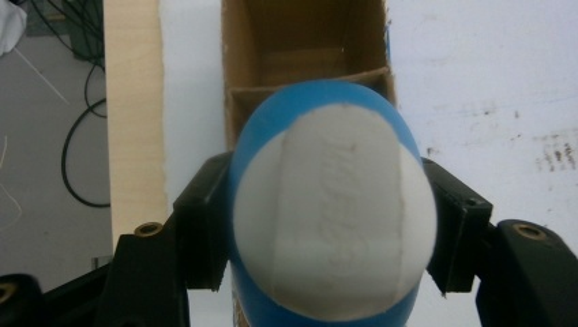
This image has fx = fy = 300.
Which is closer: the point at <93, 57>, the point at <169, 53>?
The point at <169, 53>
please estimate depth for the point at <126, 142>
Around 0.376 meters
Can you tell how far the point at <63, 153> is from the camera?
Around 1.075 meters
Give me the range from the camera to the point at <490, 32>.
Around 0.331 meters
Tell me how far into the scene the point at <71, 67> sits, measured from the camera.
Around 1.092 meters
